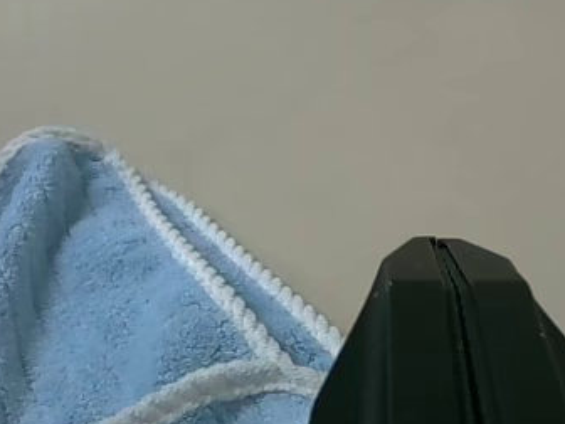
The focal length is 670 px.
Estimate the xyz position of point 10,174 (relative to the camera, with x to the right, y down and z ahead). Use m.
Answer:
(-0.111, -0.016, 0.286)

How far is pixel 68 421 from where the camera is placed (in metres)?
0.203

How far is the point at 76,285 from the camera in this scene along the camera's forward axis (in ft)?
0.827

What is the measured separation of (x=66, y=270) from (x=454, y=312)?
212mm

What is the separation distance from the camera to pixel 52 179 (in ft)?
0.910

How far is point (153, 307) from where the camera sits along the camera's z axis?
0.232 meters

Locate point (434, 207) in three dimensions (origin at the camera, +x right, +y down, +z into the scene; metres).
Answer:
(0.064, -0.002, 0.272)

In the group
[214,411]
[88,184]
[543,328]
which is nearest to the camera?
[543,328]

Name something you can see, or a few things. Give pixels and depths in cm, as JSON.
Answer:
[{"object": "towel", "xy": [86, 345], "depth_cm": 22.8}]

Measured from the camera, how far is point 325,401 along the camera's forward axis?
0.232 ft

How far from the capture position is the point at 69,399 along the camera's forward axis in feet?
0.691

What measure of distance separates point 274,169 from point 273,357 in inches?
4.79

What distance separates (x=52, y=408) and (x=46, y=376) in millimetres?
15

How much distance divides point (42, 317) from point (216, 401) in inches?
3.50

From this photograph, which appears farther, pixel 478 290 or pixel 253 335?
pixel 253 335

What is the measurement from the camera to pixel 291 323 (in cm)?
22.4

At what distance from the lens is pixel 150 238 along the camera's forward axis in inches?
10.30
